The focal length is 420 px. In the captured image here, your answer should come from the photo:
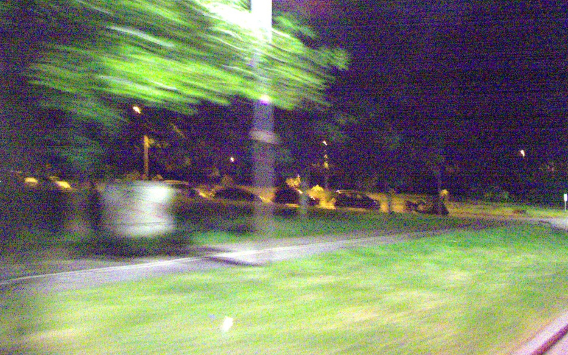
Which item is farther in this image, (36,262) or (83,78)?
(36,262)

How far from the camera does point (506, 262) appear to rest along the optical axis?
30.2 feet

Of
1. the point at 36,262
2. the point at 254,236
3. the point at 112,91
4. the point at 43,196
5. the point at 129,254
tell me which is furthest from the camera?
the point at 43,196

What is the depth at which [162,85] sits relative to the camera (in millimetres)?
3681

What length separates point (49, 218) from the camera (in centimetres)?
1574

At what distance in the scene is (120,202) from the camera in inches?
448

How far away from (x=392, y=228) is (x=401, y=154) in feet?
15.1

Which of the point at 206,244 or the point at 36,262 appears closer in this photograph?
the point at 36,262

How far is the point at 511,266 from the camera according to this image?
8.62m

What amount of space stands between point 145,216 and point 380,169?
1422 centimetres

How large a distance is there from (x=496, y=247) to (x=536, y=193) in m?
42.6

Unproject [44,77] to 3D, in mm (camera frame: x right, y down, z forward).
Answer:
(-2773, -1119, 4592)

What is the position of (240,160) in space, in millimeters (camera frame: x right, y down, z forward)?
(-2003, -758, 19140)

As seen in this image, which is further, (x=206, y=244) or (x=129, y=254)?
(x=206, y=244)

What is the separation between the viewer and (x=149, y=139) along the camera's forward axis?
726 inches

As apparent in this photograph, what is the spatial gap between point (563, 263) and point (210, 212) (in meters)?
15.7

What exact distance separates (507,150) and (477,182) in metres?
4.68

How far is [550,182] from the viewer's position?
155 feet

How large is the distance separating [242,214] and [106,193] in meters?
11.4

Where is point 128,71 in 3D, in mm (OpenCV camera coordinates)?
(-1383, -909, 3616)

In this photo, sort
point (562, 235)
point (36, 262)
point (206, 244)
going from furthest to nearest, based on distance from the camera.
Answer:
point (562, 235), point (206, 244), point (36, 262)

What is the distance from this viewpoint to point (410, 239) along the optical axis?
12.5 m

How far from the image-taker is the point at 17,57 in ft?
8.87
